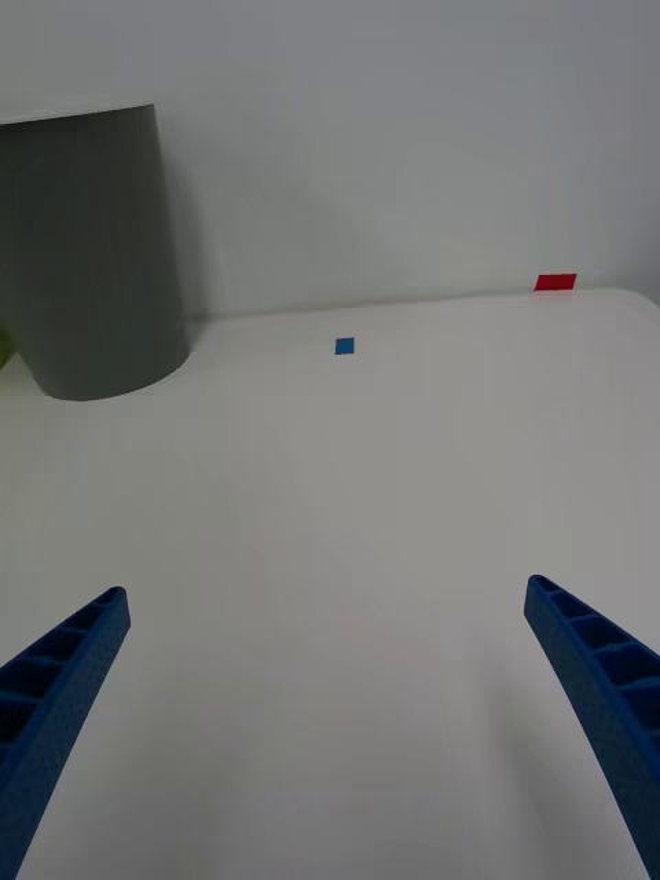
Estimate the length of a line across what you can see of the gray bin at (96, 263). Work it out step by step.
Physical size: about 24.5 cm
Edges: (65, 117), (103, 397)
Apparent size = sqrt((103 - 65)^2 + (397 - 117)^2) = 283 px
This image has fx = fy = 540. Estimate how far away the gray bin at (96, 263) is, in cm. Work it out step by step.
Distance = focal length * physical size / apparent size = 540 * 24.5 / 283 = 46.7 cm
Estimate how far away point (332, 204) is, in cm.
58.4
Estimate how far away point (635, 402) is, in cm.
40.9
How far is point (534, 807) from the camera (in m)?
0.202
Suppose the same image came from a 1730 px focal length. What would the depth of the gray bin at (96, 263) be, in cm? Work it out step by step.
Distance = focal length * physical size / apparent size = 1730 * 24.5 / 283 = 149.8 cm
